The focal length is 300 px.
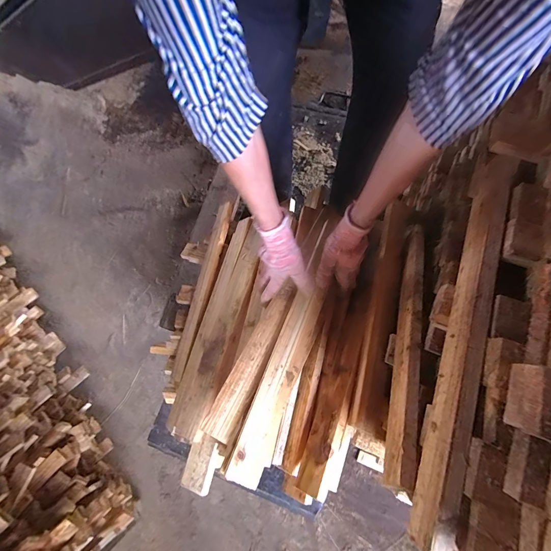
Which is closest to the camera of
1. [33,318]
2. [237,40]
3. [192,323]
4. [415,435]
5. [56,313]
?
[237,40]

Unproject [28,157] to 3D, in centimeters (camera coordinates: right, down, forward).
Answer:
(-172.7, -82.7, 207.2)

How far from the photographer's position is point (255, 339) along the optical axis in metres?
0.529

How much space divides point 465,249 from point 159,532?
5.638ft

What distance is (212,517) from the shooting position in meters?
1.396

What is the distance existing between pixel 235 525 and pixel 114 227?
67.79 inches

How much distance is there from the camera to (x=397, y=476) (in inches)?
14.37

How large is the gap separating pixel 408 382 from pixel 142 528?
5.136 feet

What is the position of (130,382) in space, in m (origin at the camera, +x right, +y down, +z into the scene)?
(-0.776, 0.572, 1.583)

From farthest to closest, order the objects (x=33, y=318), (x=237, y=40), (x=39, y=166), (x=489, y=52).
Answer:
(x=39, y=166), (x=33, y=318), (x=237, y=40), (x=489, y=52)

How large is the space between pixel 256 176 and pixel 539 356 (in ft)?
1.146

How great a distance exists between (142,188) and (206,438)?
1.733 meters

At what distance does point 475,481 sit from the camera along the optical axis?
0.273m

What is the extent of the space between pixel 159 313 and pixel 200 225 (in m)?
0.674

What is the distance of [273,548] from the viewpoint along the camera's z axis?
133.9 cm

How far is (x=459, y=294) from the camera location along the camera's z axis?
1.260ft

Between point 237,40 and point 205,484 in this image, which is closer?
point 237,40

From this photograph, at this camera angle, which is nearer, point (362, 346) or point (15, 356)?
point (362, 346)

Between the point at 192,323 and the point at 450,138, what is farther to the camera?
the point at 192,323

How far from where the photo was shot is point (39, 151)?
207.9cm

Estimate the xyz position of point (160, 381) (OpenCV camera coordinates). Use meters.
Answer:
(-0.600, 0.552, 1.549)

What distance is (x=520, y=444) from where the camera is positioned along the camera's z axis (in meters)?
0.237

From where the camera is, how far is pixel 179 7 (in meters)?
0.228
